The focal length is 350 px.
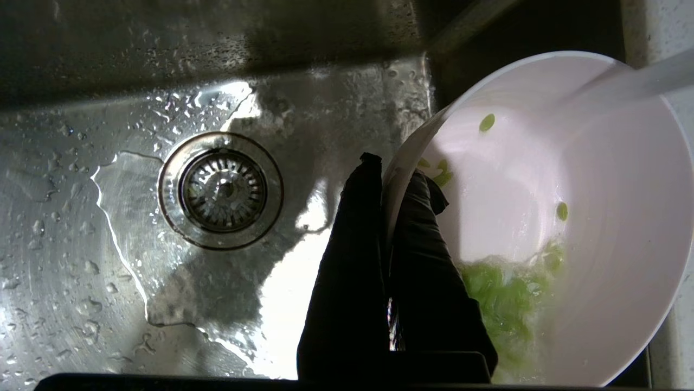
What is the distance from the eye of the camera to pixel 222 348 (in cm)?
37.0

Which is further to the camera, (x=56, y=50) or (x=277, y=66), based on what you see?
(x=277, y=66)

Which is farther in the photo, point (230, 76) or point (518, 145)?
point (230, 76)

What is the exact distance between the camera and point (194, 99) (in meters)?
0.337

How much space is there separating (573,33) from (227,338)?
15.49 inches

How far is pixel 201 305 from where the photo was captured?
364mm

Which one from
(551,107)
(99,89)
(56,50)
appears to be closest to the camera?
(551,107)

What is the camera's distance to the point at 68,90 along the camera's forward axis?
299 mm

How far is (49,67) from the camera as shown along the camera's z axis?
0.258m

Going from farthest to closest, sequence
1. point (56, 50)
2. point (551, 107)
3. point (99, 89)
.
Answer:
point (99, 89)
point (56, 50)
point (551, 107)

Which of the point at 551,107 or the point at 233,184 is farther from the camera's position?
the point at 233,184

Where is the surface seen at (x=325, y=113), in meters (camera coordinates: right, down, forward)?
(-0.025, -0.089, 0.366)

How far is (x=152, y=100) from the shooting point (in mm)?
329

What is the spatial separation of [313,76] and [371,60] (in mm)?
63

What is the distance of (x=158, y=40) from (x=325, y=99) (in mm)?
161

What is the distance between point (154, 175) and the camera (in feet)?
1.111

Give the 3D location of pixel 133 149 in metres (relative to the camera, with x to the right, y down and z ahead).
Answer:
(-0.203, -0.048, 0.332)

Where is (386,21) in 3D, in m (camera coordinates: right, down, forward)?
(0.031, -0.149, 0.295)

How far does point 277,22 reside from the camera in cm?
25.9

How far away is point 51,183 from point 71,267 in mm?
81

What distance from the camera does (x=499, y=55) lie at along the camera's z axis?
27.4 cm

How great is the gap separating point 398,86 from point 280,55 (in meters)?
0.131

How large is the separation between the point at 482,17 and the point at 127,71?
0.955 feet
